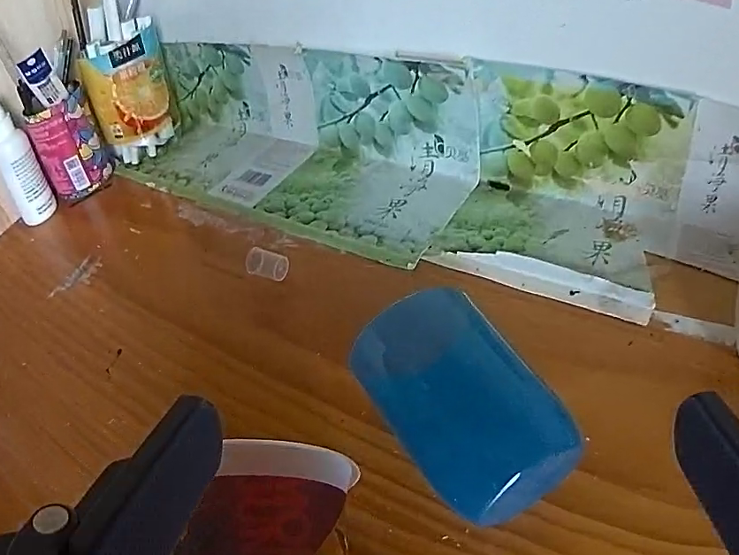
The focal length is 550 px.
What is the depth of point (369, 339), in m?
0.25
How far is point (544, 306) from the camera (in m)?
0.33
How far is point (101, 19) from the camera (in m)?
0.41
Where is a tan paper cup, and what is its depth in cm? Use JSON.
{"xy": [262, 551], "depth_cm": 15.2}
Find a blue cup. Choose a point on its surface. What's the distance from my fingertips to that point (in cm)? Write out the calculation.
Where the fingertips would meet: pixel (455, 389), depth ≈ 12.9 cm
Blue cup: pixel (488, 435), depth ≈ 21.0 cm
Ahead = object depth - fingertip depth = 21.0 - 12.9 = 8.1 cm
Right of the fingertips ≈ 1.4 cm
Down from the fingertips ≈ 4.2 cm
Total distance = √(ahead² + right² + down²) = √(8.1² + 1.4² + 4.2²) = 9.2 cm
